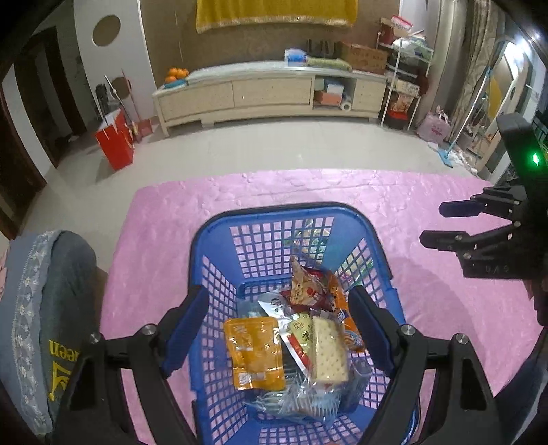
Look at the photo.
- Estimate the distance from the camera to the spot at [453, 242].
- Roughly 12.6 cm.
- Estimate the distance from the camera to the spot at [329, 266].
- Roughly 27.0 cm.
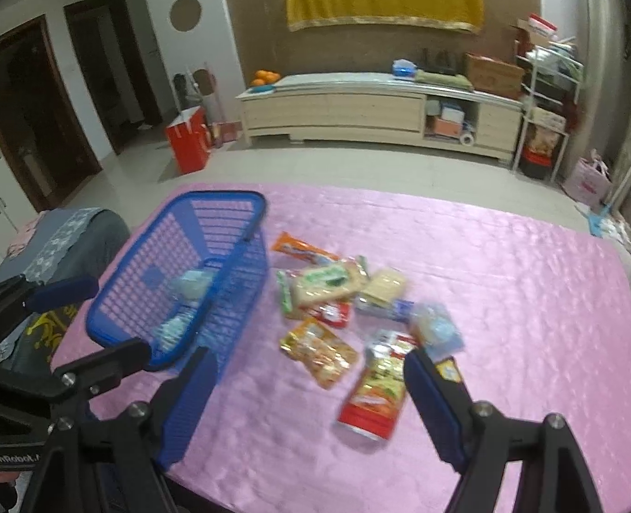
- Estimate the distance from the camera to the spot at [343, 68].
- Roughly 153.8 cm.
- Estimate the distance from the camera to the spot at [147, 89].
- Roughly 253.8 cm.
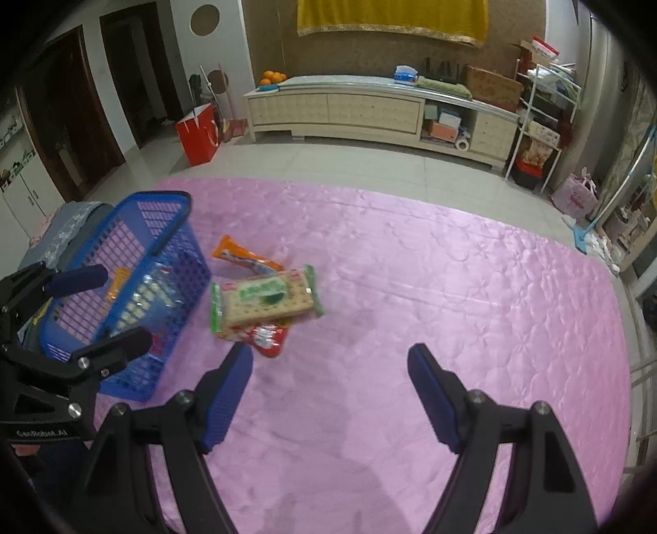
- Estimate the distance from the camera to the spot at [322, 491].
- Roughly 17.4 cm.
- Estimate the distance from the camera to the spot at [405, 180].
- Roughly 114.2 cm.
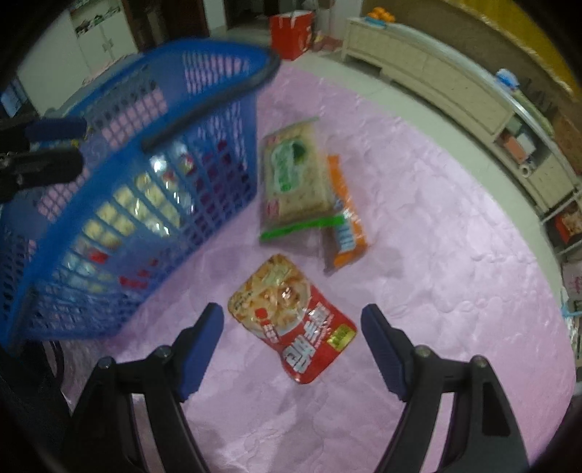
- Estimate the distance from the camera to the spot at [288, 259].
- Roughly 16.3 cm.
- Estimate the distance from the camera to the spot at [275, 161].
- Roughly 17.4 cm.
